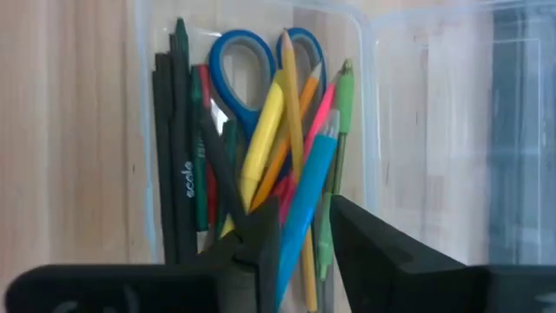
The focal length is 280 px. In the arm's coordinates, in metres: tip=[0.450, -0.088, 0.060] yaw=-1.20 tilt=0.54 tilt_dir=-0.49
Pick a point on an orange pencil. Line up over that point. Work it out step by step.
Orange pencil: pixel (273, 170)
Spot straight below the gripper: (257, 189)
Gap right in the picture: about 0.009 m
Gap up in the picture: about 0.010 m
Picture right, in the arm's axes = (cos(yaw), sin(yaw)) = (cos(-1.20), sin(-1.20)) = (0.362, -0.932)
Picture up, in the arm's axes = (-sin(yaw), cos(yaw)) = (0.932, 0.362)
Move = gap right * picture right + gap up * picture up = 0.009 * (0.362, -0.932) + 0.010 * (0.932, 0.362) = (0.013, -0.005) m
Goal = tip + move = (0.450, -0.088) + (0.013, -0.005) = (0.463, -0.093) m
Distance to move = sqrt(0.013^2 + (-0.005)^2) = 0.014 m
Lined up already (within 0.02 m)? 0.014 < 0.02, so yes
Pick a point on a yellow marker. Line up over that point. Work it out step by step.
Yellow marker: pixel (273, 109)
Spot straight below the gripper: (257, 189)
Gap right in the picture: about 0.008 m
Gap up in the picture: about 0.045 m
Picture right, in the arm's axes = (cos(yaw), sin(yaw)) = (cos(-1.20), sin(-1.20)) = (0.362, -0.932)
Picture up, in the arm's axes = (-sin(yaw), cos(yaw)) = (0.932, 0.362)
Move = gap right * picture right + gap up * picture up = 0.008 * (0.362, -0.932) + 0.045 * (0.932, 0.362) = (0.045, 0.009) m
Goal = tip + move = (0.450, -0.088) + (0.045, 0.009) = (0.495, -0.079) m
Distance to move = sqrt(0.045^2 + 0.009^2) = 0.046 m
Lined up already (within 0.02 m)? 0.046 >= 0.02, so no
